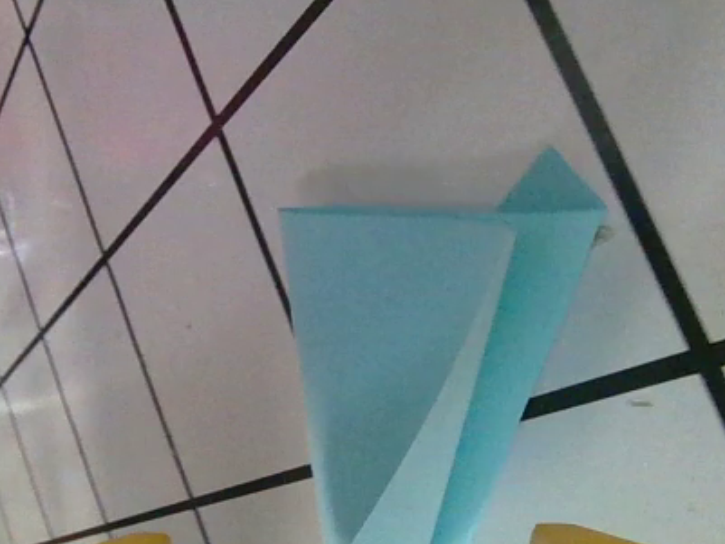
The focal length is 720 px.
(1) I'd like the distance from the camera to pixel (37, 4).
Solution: 27.8 centimeters or so.
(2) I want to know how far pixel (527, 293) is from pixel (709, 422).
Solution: The distance is about 3.8 centimeters.
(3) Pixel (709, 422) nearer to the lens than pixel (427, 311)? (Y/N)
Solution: Y
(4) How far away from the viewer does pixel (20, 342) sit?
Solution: Maybe 37.4 centimeters.
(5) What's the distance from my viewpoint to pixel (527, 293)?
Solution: The camera is 13.6 centimeters from pixel (527, 293).
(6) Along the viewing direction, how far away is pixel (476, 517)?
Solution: I'd say 15.5 centimeters.
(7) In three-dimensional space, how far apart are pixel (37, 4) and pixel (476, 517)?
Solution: Best guess: 25.2 centimeters.
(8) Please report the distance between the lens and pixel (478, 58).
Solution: Maybe 13.7 centimeters.
